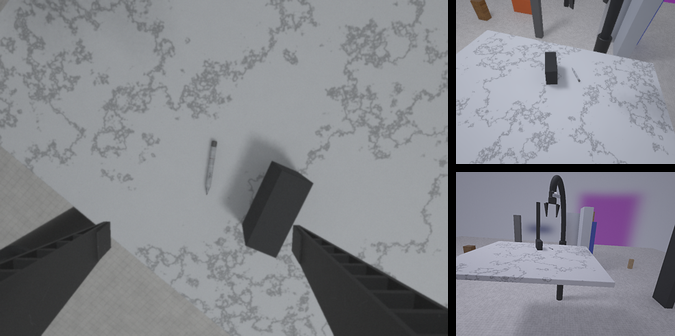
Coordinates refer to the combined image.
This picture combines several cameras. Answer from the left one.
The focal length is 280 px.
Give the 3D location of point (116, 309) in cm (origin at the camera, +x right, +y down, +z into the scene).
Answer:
(-53.8, 70.7, 139.1)

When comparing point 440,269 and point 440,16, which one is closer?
point 440,16

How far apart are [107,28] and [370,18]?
384 mm

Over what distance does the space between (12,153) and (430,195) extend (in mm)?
674

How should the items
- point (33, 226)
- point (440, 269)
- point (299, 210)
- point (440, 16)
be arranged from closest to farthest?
1. point (299, 210)
2. point (440, 16)
3. point (440, 269)
4. point (33, 226)

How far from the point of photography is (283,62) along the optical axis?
0.414 metres

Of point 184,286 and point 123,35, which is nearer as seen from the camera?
point 123,35

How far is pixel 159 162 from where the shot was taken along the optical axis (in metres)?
0.441

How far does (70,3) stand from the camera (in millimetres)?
400

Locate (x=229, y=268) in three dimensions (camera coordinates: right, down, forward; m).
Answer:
(0.009, 0.173, 0.474)

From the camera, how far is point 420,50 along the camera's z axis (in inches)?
16.16

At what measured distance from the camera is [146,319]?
1.401 m

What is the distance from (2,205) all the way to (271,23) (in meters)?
1.469

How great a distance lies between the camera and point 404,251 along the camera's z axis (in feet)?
1.535

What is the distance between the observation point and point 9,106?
426 millimetres

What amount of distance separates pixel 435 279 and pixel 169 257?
1.508 ft

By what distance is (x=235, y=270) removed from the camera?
1.558 feet
